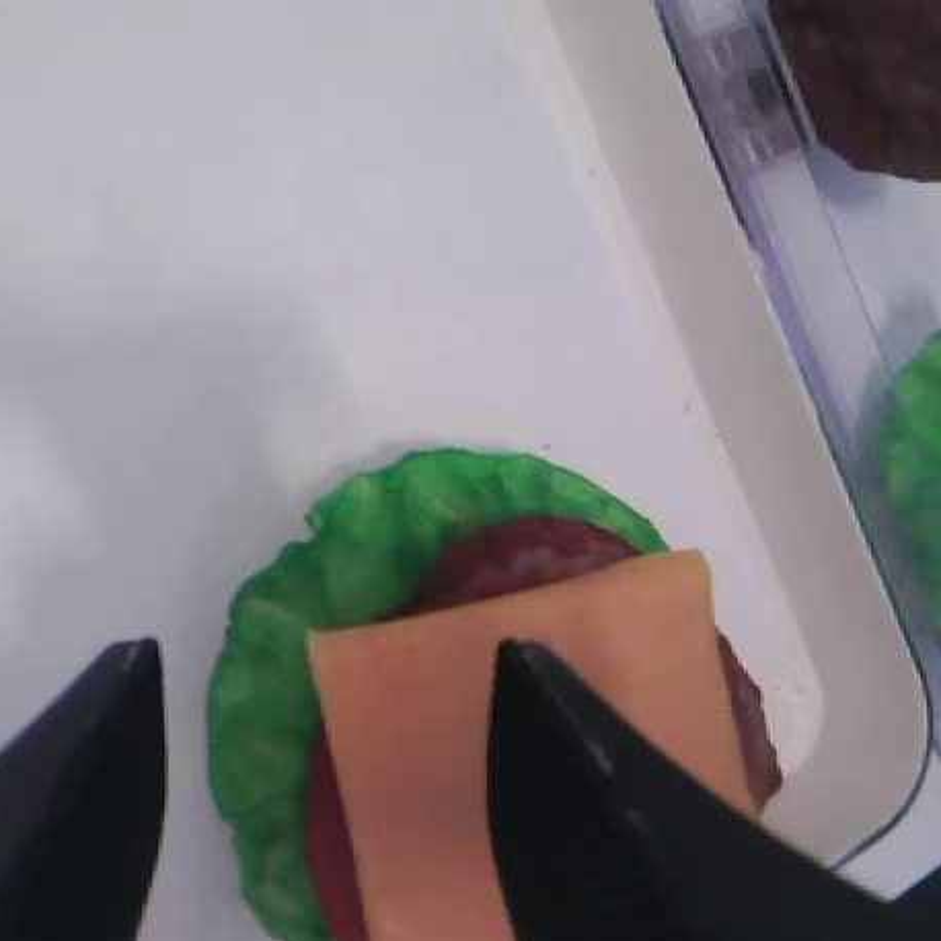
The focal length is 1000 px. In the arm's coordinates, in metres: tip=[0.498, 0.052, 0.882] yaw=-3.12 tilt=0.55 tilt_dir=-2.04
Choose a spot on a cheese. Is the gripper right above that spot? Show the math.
Cheese: at (405, 687)
Where the gripper would land: (211, 634)
Gap right in the picture: about 0.024 m
Gap up in the picture: about -0.007 m
Picture right, in the arm's axes = (cos(yaw), sin(yaw)) = (cos(-3.12), sin(-3.12)) = (-1.000, -0.022)
Picture up, in the arm's axes = (-sin(yaw), cos(yaw)) = (0.022, -1.000)
Move = gap right * picture right + gap up * picture up = 0.024 * (-1.000, -0.022) + (-0.007) * (0.022, -1.000) = (-0.024, 0.006) m
Goal = tip + move = (0.498, 0.052) + (-0.024, 0.006) = (0.474, 0.058) m
Length of the move = sqrt((-0.024)^2 + 0.006^2) = 0.025 m
Lined up (within 0.02 m)? 0.025 >= 0.02, so no
